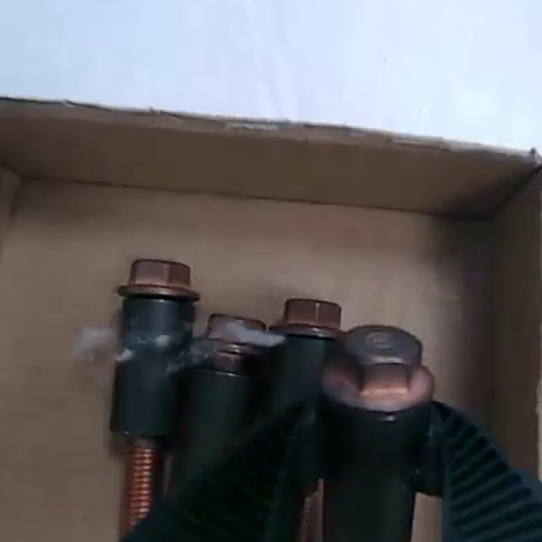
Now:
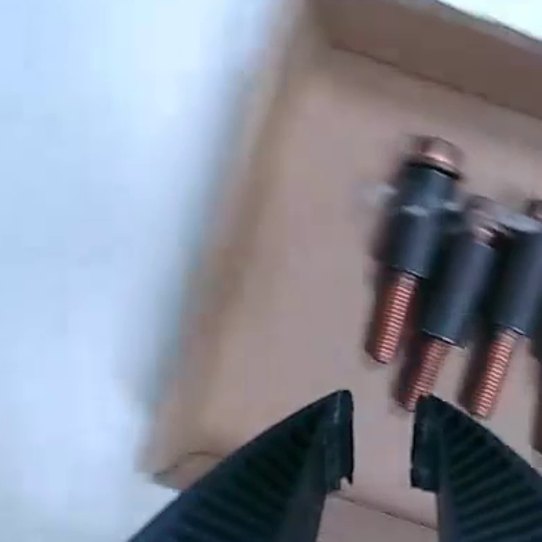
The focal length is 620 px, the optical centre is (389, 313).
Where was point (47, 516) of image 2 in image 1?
out of view
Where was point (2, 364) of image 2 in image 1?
out of view
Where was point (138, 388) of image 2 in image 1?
out of view
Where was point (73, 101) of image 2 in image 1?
out of view
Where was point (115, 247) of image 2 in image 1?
out of view
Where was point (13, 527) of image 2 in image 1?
out of view
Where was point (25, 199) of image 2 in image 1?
out of view
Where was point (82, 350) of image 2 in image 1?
out of view
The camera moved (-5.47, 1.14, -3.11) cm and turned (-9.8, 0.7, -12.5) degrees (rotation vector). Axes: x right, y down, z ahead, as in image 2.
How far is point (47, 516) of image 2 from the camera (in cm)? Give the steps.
In image 1: out of view, so can't triangulate
Depth ~ 21.0 cm
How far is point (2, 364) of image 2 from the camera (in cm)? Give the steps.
In image 1: out of view, so can't triangulate
Depth ~ 21.0 cm
